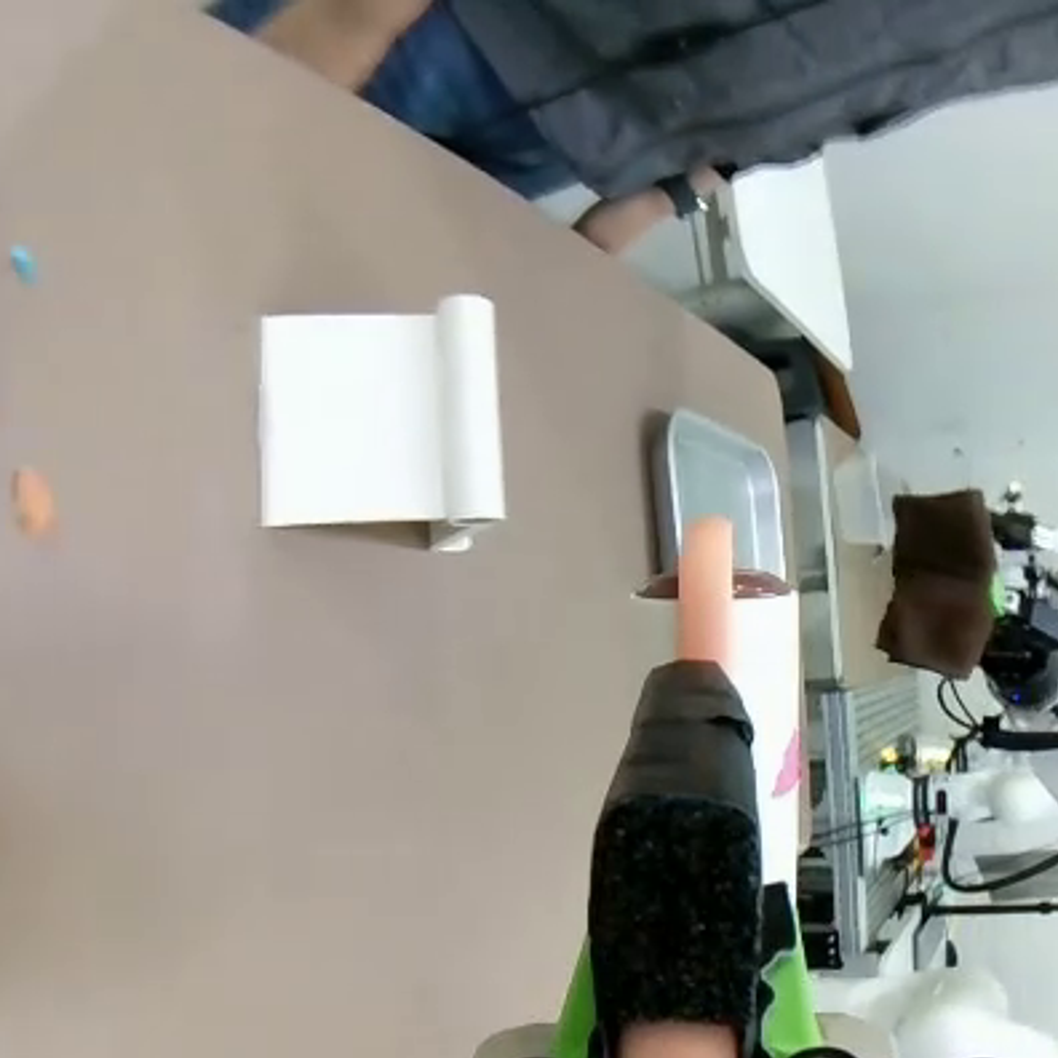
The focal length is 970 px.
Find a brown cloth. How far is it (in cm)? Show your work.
Pixel: (939, 621)
Opposite edges: (930, 669), (951, 494)
Size in pixels = √((951 − 930)² + (669 − 494)²) = 176 px
Physical size ≈ 14.2 cm
Distance = focal length × physical size / size in pixels = 970 × 14.2 / 176 = 78.3 cm
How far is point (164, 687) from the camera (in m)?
0.372
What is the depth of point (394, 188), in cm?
51.9
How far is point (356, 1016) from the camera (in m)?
0.458
